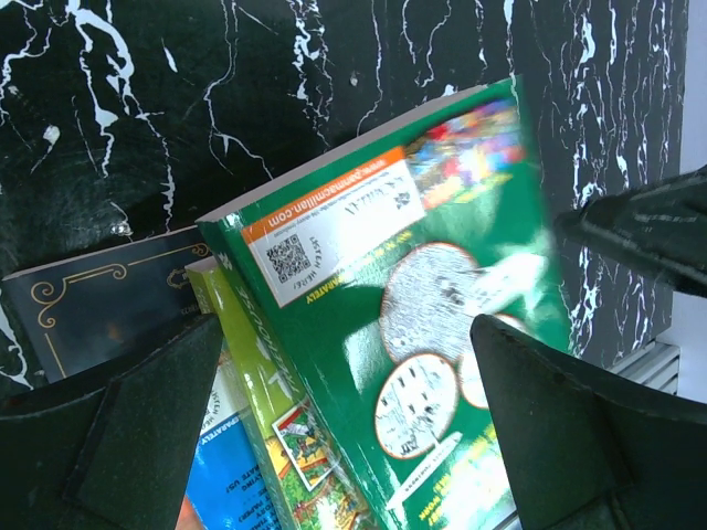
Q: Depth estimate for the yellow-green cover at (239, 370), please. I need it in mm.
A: 158
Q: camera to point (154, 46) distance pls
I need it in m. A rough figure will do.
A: 0.19
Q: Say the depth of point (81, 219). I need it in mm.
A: 177
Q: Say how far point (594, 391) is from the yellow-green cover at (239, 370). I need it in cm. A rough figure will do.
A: 12
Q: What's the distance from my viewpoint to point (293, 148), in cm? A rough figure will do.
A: 23
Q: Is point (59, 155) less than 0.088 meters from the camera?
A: No
